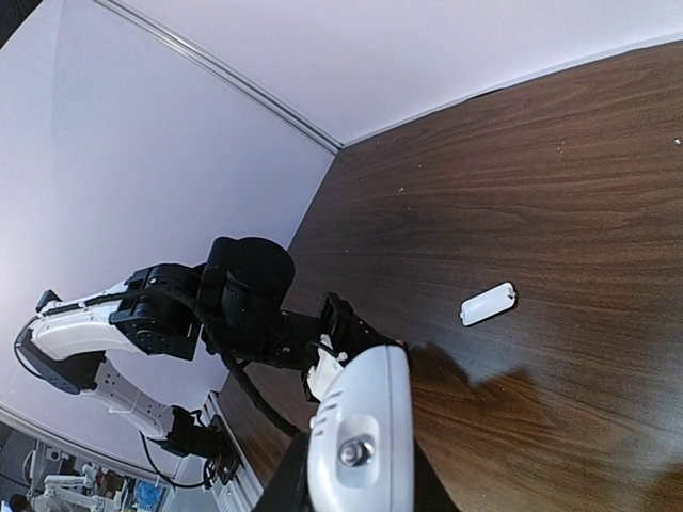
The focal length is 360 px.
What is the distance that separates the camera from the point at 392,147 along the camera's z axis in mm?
683

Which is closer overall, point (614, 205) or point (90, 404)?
point (614, 205)

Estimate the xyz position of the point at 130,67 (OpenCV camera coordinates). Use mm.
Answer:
(-533, -459, 702)

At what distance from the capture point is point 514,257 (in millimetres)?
339

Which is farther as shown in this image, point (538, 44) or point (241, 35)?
point (241, 35)

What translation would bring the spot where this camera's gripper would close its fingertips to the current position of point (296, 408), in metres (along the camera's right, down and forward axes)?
(-0.078, 0.179, 0.419)

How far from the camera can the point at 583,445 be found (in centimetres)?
19.9

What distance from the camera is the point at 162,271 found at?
31.0 cm

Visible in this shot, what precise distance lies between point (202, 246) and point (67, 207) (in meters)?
0.35

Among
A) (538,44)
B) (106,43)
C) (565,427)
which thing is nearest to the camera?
(565,427)

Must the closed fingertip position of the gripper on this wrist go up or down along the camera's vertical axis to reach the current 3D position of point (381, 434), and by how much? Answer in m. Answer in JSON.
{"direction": "up", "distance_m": 0.024}

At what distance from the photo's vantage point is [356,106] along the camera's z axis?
76.1 centimetres

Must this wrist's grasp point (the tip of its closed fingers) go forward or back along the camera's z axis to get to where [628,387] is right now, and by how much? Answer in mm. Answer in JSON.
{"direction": "forward", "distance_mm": 100}

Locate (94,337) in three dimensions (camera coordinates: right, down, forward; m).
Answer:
(-0.262, 0.087, 0.307)

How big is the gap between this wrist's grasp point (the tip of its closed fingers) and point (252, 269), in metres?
0.20

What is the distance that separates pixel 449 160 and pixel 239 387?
1.973 feet

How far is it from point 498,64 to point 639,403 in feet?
1.62

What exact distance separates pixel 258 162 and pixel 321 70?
296 millimetres

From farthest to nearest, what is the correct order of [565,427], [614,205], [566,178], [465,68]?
[465,68] > [566,178] > [614,205] > [565,427]

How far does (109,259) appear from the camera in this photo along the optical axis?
703 mm

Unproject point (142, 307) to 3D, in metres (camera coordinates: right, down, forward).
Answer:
(-0.180, 0.047, 0.282)

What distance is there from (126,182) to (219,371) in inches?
20.14

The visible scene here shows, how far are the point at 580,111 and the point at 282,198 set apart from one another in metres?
0.72

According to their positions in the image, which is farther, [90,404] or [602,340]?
[90,404]

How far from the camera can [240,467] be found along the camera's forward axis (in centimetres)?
54.8

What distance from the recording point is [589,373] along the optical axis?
223 millimetres

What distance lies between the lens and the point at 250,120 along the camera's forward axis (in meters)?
0.87
